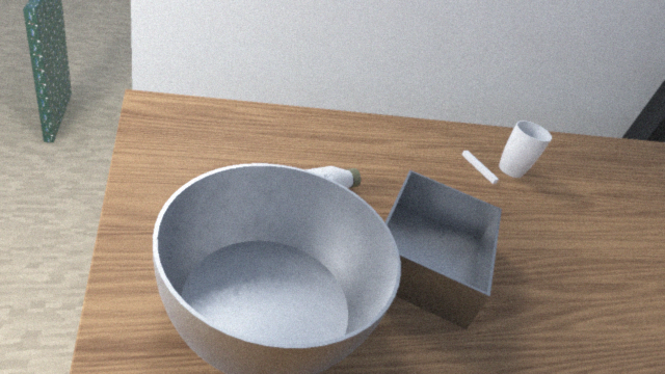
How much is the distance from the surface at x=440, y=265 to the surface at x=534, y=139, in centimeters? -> 34.2
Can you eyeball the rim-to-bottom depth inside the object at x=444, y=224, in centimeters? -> 6.3
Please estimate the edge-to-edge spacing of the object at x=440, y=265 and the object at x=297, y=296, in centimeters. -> 0.8
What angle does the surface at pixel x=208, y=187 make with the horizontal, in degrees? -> 86
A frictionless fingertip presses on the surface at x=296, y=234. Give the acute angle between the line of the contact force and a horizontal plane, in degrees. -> 24
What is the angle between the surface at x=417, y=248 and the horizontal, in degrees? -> 0
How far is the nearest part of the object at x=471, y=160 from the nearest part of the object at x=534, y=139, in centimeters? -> 4.2
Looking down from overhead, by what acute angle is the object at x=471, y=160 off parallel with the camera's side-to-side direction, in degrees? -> 62
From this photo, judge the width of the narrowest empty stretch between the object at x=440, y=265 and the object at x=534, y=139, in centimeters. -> 22.2
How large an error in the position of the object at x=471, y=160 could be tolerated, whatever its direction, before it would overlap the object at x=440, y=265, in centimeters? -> 17.5
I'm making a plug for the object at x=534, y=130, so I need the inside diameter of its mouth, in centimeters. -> 6.4
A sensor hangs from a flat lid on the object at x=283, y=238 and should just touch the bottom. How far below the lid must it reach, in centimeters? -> 10.3
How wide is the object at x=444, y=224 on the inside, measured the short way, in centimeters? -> 13.8
